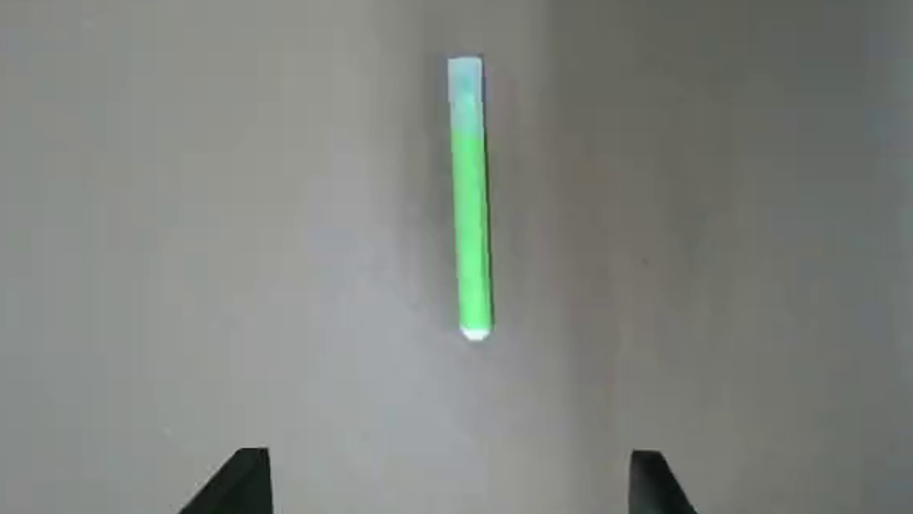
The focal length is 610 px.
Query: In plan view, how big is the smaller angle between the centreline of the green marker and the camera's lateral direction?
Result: approx. 87 deg
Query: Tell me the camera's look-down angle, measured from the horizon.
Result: approx. 77 deg
